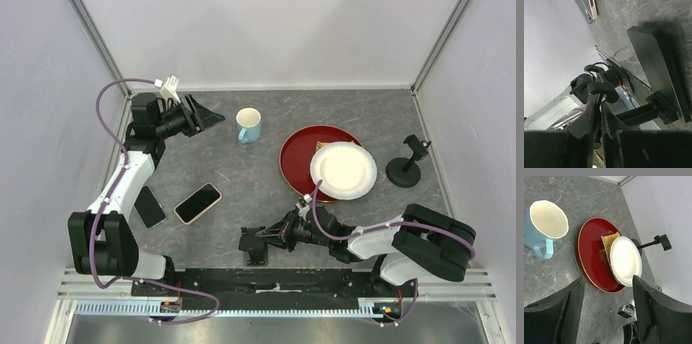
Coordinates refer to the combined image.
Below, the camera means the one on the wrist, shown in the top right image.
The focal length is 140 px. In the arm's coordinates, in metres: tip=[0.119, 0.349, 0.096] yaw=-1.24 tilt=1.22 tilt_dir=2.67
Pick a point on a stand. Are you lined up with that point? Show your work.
Stand: pixel (634, 116)
Going straight down, the gripper lands at: (615, 94)
Error right in the image: about 0.038 m
Error up in the image: about -0.022 m
Image right, in the arm's axes = (cos(yaw), sin(yaw)) = (cos(-1.24), sin(-1.24)) = (0.325, -0.946)
Image up, in the arm's axes = (-sin(yaw), cos(yaw)) = (0.946, 0.325)
Move = error right * image right + error up * image up = 0.038 * (0.325, -0.946) + (-0.022) * (0.946, 0.325) = (-0.008, -0.043) m
Goal = tip + move = (0.119, 0.349) + (-0.008, -0.043) = (0.111, 0.306) m
Distance to move = sqrt((-0.008)^2 + (-0.043)^2) = 0.044 m
Lined up (within 0.02 m)? 0.044 >= 0.02, so no
